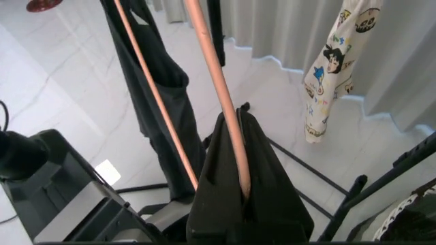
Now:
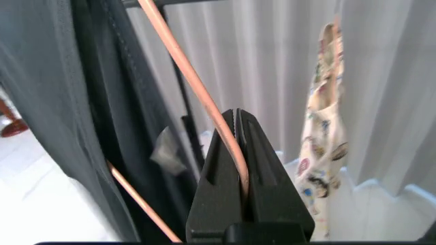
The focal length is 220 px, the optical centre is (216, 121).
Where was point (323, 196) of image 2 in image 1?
[334, 80]
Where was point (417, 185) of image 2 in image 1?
[428, 126]
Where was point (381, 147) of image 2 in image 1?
[411, 78]
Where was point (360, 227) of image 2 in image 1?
[356, 151]
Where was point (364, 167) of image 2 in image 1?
[383, 97]
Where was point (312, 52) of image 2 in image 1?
out of view
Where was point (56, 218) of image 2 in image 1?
[82, 93]
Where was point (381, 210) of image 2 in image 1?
[382, 141]
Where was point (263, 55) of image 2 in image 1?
out of view
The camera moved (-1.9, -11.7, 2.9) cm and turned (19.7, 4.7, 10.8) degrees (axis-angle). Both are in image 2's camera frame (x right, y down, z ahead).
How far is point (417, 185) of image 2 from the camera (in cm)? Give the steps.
Same point in image 1: (428, 126)
Lens distortion: too large to triangulate
Estimated depth ≈ 105.0 cm
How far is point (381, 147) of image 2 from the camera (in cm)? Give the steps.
Same point in image 1: (411, 78)
Lens distortion: too large to triangulate
Estimated depth ≈ 101.8 cm
